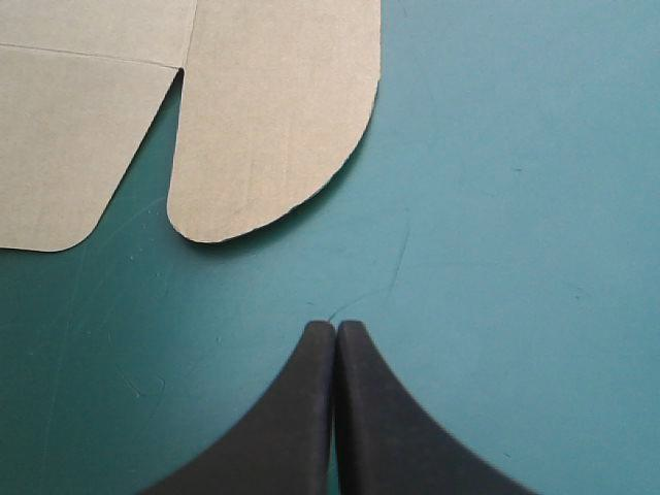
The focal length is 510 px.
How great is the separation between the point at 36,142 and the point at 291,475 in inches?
9.15

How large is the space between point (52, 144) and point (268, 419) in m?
0.213

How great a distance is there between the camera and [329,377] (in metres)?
0.094

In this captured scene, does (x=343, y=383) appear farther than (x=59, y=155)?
No

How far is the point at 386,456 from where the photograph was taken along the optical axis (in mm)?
68

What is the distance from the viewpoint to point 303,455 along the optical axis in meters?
0.067

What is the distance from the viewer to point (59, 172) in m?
0.236

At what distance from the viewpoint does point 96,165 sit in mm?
238

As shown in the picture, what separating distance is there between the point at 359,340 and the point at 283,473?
0.045m

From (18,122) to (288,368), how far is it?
0.714 feet

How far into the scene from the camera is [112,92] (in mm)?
248

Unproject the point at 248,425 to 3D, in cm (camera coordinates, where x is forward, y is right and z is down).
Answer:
(7.6, -1.2, 3.0)

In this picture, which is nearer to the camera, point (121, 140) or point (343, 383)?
point (343, 383)

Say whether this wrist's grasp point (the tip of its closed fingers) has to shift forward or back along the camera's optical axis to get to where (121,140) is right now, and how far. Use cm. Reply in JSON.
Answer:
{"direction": "forward", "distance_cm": 11.9}

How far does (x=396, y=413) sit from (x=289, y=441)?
0.018 meters

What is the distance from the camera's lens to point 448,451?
2.75 inches

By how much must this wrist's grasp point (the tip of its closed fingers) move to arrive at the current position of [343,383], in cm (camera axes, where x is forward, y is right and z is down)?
(-2.9, 0.1, -0.3)

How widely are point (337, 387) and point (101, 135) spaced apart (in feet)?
0.636

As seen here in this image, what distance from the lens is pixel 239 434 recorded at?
73 mm

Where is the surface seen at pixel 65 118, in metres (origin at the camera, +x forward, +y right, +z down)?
(0.244, -0.125, -0.050)

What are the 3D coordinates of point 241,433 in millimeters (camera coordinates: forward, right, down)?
(74, -12, 30)

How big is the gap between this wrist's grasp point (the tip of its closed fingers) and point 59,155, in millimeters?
184

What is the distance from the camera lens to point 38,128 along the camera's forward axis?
0.796 feet
